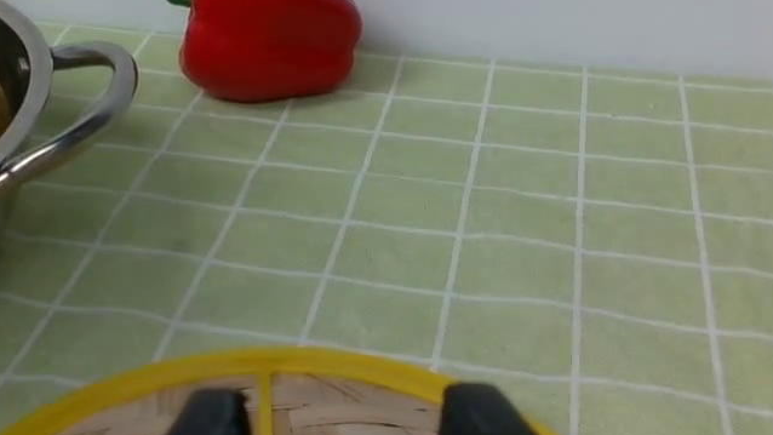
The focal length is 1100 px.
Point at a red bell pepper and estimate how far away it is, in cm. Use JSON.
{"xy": [273, 32], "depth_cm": 50.9}
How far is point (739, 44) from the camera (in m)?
0.54
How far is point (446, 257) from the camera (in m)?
0.42
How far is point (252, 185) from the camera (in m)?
0.48
